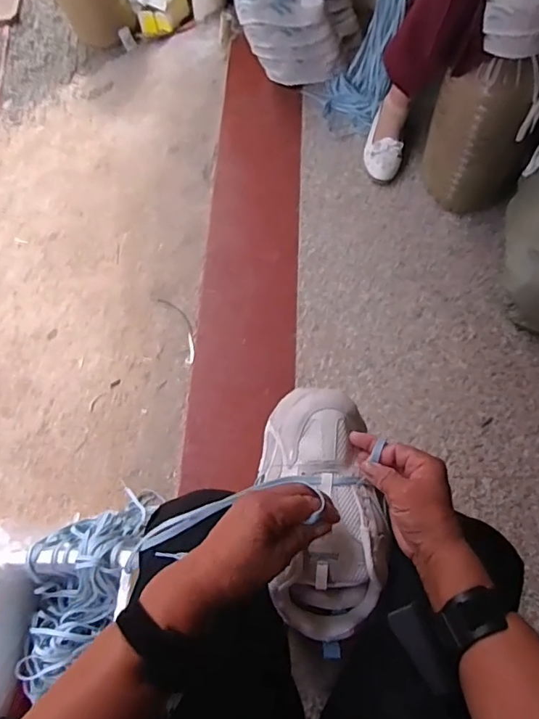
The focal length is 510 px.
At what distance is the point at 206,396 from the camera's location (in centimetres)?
104.3

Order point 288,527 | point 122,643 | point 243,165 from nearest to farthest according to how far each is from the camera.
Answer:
point 122,643 → point 288,527 → point 243,165

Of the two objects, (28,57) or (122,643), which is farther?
(28,57)

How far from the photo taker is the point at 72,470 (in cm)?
102.5

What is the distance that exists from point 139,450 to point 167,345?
9.46 inches

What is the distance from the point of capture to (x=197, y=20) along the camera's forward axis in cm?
169.7

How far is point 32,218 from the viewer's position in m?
1.404

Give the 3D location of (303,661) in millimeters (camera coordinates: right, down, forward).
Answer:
(54, 485, 749)

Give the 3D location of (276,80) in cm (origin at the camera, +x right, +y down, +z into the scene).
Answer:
(2.5, -72.3, 147.3)

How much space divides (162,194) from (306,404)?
995 mm

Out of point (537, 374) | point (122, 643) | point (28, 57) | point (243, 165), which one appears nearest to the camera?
point (122, 643)

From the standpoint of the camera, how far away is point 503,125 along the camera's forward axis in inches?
41.58

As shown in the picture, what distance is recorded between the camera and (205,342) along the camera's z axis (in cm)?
110.1

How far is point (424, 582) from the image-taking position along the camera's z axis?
404 mm

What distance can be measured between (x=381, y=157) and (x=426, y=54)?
0.298 metres

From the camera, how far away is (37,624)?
0.790 m

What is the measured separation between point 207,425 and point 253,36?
0.985 meters

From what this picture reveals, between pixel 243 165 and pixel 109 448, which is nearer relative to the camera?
pixel 109 448

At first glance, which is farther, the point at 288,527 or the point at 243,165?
the point at 243,165

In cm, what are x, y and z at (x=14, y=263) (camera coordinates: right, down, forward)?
(-61.5, -21.8, 133.1)

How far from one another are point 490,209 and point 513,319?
290mm

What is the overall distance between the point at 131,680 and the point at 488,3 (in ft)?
3.705

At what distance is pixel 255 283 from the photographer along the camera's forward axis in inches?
46.14
